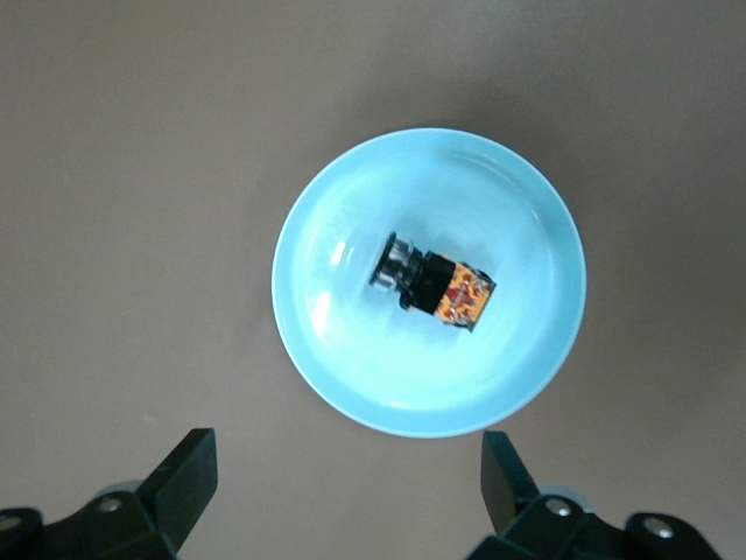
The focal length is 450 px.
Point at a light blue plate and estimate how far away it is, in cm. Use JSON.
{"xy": [413, 376], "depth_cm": 28.8}
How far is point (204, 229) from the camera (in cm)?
28.6
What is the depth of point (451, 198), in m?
0.270
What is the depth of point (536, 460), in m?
0.302
